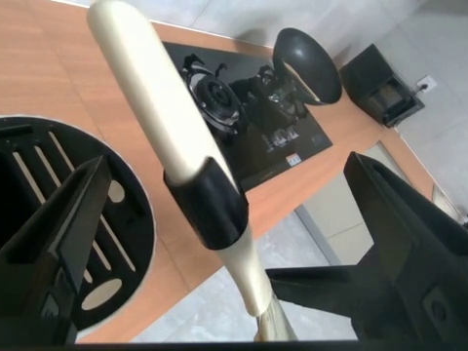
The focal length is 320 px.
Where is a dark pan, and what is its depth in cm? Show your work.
Position in the image: (309, 63)
Edge pixels: (278, 36), (337, 101)
Size in the image = sqrt((337 - 278)^2 + (101 - 36)^2) = 88 px
Physical size: about 31.3 cm
Distance = focal length * physical size / size in the image = 320 * 31.3 / 88 = 113.8 cm
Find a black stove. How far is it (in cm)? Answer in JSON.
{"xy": [226, 97], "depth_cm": 74.9}
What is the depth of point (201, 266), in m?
0.524
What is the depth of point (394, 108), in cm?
183.2
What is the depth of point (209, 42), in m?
0.904
